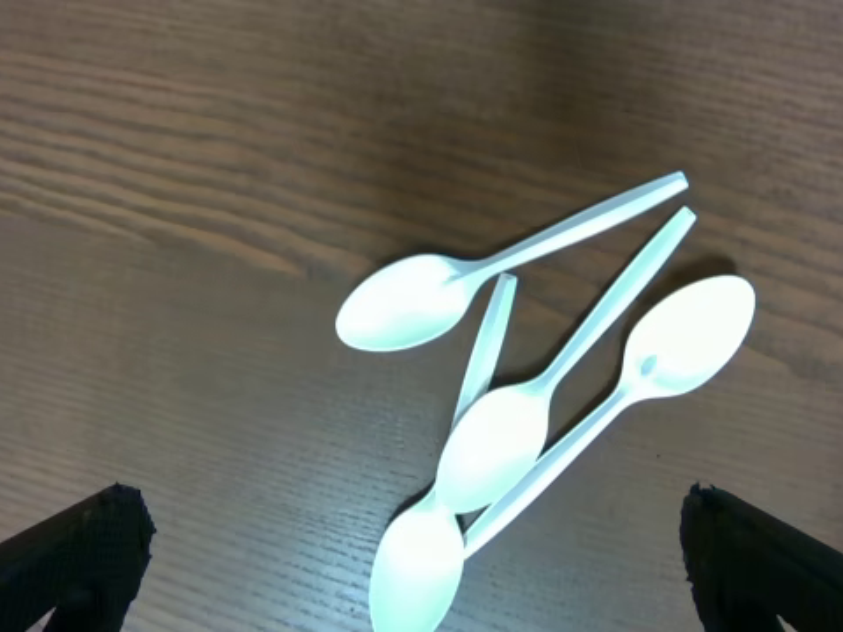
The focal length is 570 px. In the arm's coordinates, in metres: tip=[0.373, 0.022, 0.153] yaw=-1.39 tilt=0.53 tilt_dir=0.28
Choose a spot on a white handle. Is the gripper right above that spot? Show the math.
White handle: pixel (627, 204)
Where the gripper would land: (423, 420)
Error right in the picture ≈ 0.090 m
Error up in the picture ≈ 0.096 m
Picture right, in the arm's axes = (cos(yaw), sin(yaw)) = (cos(-1.39), sin(-1.39)) = (0.180, -0.984)
Picture up, in the arm's axes = (-sin(yaw), cos(yaw)) = (0.984, 0.180)
Move = error right · picture right + error up · picture up = 0.090 · (0.180, -0.984) + 0.096 · (0.984, 0.180) = (0.111, -0.071) m
New position = tip + move = (0.373, 0.022) + (0.111, -0.071) = (0.484, -0.049) m
Distance to move = √(0.111² + (-0.071)²) = 0.132 m
Lined up (within 0.02 m)? 0.132 ≥ 0.02, so no
